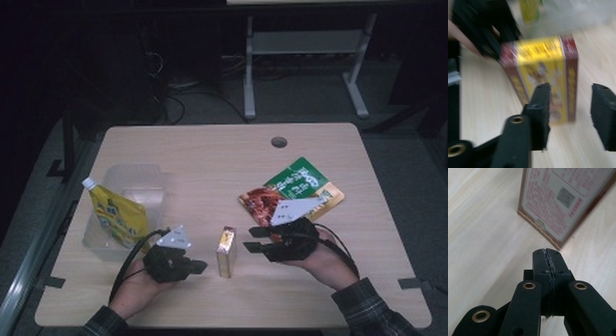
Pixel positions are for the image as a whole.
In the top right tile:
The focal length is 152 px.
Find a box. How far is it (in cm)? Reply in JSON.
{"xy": [545, 75], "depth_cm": 13.5}
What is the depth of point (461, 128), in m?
0.219
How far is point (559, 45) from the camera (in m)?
0.131
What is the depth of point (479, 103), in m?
0.243
